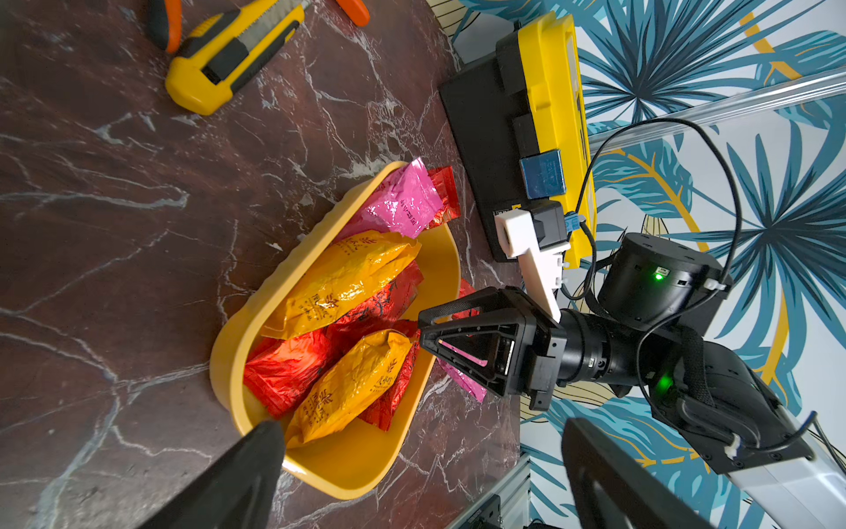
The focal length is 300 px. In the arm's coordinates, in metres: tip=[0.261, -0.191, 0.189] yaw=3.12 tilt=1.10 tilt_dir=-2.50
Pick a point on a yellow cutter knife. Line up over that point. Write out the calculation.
Yellow cutter knife: pixel (224, 52)
Going straight down, the gripper lands at: (228, 377)
Error right in the image ≈ -0.004 m
Error up in the image ≈ 0.193 m
Image right, in the arm's axes = (cos(yaw), sin(yaw)) = (cos(3.12), sin(3.12)) = (-1.000, 0.022)
Image up, in the arm's axes = (-sin(yaw), cos(yaw)) = (-0.022, -1.000)
Move = error right × image right + error up × image up = -0.004 × (-1.000, 0.022) + 0.193 × (-0.022, -1.000) = (0.000, -0.193) m
Target = tip + move = (0.261, -0.191) + (0.000, -0.193) = (0.261, -0.384) m
Distance to move = √(0.000² + (-0.193)²) = 0.193 m
Lined up to begin with (within 0.02 m)? 0.193 ≥ 0.02, so no
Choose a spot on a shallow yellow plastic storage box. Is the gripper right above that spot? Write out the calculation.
Shallow yellow plastic storage box: pixel (342, 463)
Going straight down, the gripper lands at: (228, 377)
Error right in the image ≈ 0.087 m
Error up in the image ≈ -0.078 m
Image right, in the arm's axes = (cos(yaw), sin(yaw)) = (cos(3.12), sin(3.12)) = (-1.000, 0.022)
Image up, in the arm's axes = (-sin(yaw), cos(yaw)) = (-0.022, -1.000)
Move = error right × image right + error up × image up = 0.087 × (-1.000, 0.022) + (-0.078) × (-0.022, -1.000) = (-0.085, 0.080) m
Target = tip + move = (0.261, -0.191) + (-0.085, 0.080) = (0.176, -0.111) m
Distance to move = √((-0.085)² + 0.080²) = 0.117 m
Lined up (within 0.02 m)? 0.117 ≥ 0.02, so no
